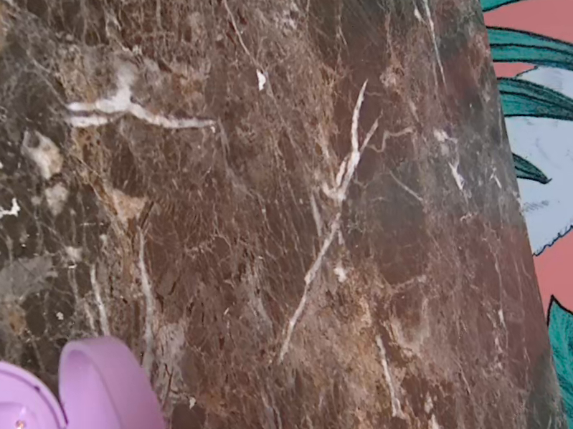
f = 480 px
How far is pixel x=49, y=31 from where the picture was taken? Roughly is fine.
Roughly 0.18 m from the viewpoint.
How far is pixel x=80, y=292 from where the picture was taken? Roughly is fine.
Roughly 0.16 m from the viewpoint.
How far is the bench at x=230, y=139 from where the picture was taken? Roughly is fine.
Roughly 0.23 m from the viewpoint.
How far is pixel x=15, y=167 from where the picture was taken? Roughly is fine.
Roughly 0.16 m from the viewpoint.
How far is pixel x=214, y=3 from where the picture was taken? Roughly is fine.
Roughly 0.24 m from the viewpoint.
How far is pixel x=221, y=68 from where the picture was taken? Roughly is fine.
Roughly 0.24 m from the viewpoint.
